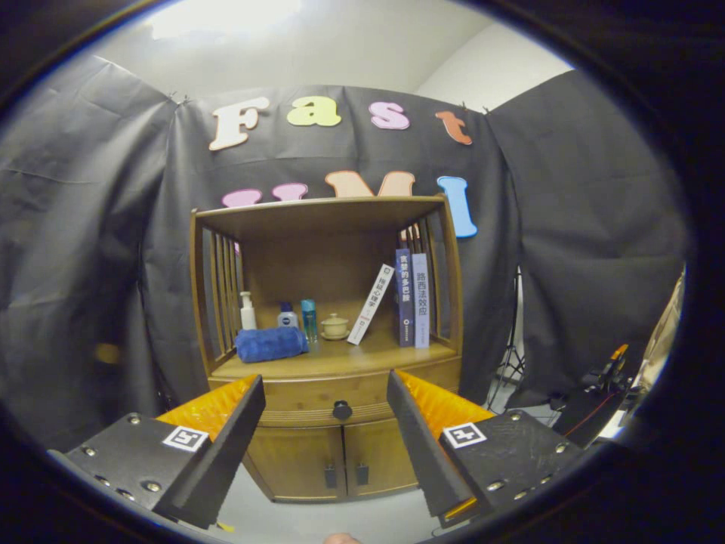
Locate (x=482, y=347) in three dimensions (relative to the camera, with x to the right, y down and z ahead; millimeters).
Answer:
(577, 392, 1022)

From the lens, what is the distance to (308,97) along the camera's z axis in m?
0.846

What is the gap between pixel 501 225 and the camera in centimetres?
104.2

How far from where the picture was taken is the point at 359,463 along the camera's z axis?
0.432 meters

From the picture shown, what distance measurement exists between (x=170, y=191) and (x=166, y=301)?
471 mm

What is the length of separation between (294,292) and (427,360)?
489 millimetres

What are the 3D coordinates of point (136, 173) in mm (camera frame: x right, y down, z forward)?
(-753, -414, 508)

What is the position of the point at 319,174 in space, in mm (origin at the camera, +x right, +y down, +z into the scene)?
(-148, -415, 836)

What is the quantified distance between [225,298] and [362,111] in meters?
1.058

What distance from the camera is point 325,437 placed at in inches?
16.43

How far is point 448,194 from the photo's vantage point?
38.45 inches

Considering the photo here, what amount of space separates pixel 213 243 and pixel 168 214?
398 millimetres

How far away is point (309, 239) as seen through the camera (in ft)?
2.645

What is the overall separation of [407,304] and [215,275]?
1.538 feet

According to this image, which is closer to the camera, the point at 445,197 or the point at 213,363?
the point at 213,363

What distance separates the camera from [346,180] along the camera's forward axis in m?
0.848

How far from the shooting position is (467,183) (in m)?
1.019

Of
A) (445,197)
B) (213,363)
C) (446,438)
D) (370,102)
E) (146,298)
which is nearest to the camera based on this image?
(446,438)

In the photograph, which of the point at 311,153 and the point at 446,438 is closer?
the point at 446,438

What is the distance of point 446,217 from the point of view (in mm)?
531

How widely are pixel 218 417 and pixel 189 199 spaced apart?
3.118ft

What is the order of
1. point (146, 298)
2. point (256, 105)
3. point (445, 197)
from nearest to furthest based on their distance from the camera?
point (445, 197) < point (146, 298) < point (256, 105)

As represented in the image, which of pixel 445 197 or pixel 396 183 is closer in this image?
pixel 445 197
